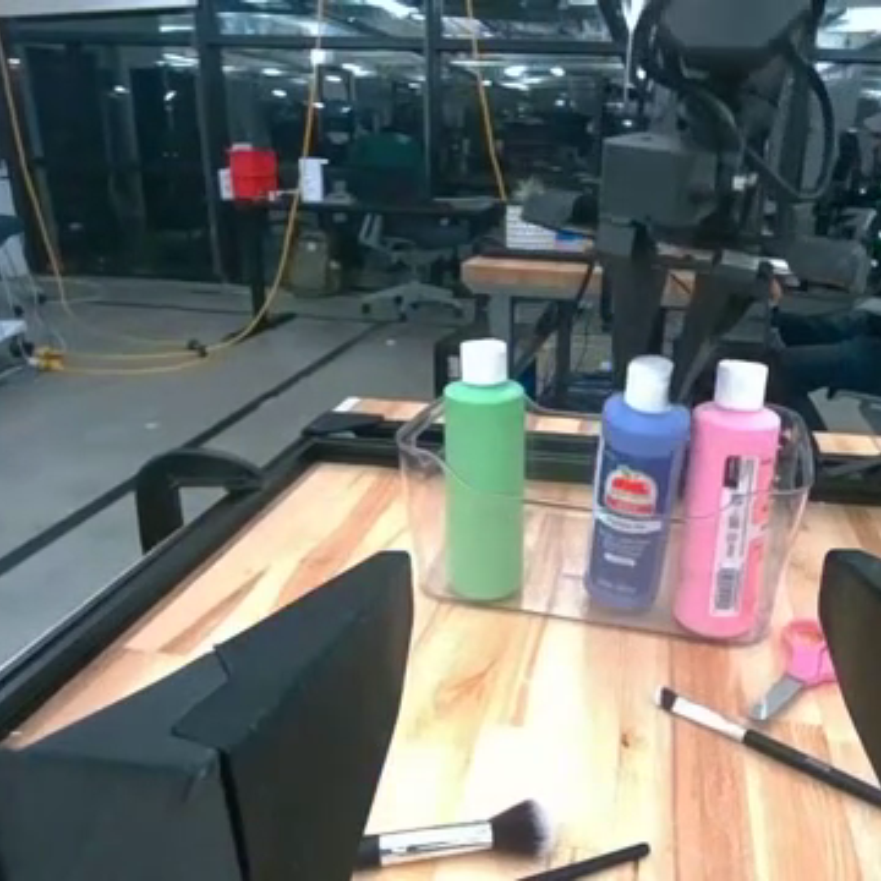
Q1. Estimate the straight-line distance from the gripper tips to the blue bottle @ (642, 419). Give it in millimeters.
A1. Something like 337 mm.

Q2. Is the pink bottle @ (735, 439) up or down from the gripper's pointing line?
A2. For pointing at the pink bottle @ (735, 439), the required vertical shift in gripper coordinates is down.

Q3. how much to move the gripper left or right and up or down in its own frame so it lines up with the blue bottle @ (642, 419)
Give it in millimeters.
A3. Aligning the claw with the blue bottle @ (642, 419) in the gripper frame takes 35 mm right and 81 mm down.

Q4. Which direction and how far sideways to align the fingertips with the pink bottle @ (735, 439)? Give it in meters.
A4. About 0.086 m right.

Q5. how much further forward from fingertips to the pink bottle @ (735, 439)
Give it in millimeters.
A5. It's 315 mm.

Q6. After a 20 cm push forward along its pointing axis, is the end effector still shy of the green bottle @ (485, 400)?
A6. yes

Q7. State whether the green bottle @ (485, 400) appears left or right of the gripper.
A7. Left!

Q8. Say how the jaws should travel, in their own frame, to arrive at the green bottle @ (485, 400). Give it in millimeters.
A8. The gripper should go 54 mm left, 76 mm down and 346 mm forward.

